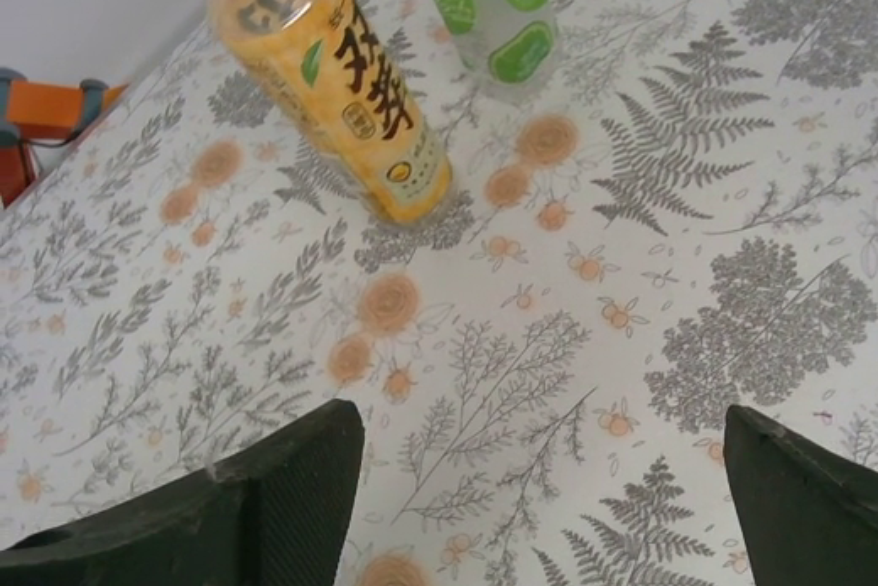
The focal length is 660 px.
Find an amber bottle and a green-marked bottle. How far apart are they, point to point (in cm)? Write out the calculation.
Amber bottle: at (338, 78), depth ≈ 30.3 cm
Green-marked bottle: at (502, 2), depth ≈ 36.8 cm
Gap across the image ≈ 9.9 cm
Depth gap = 36.8 − 30.3 = 6.5 cm
Distance = √(gap across the image² + depth gap²) = √(9.9² + 6.5²) = 11.8 cm
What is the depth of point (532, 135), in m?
0.435
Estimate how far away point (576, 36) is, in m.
0.455
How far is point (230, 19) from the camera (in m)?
0.276
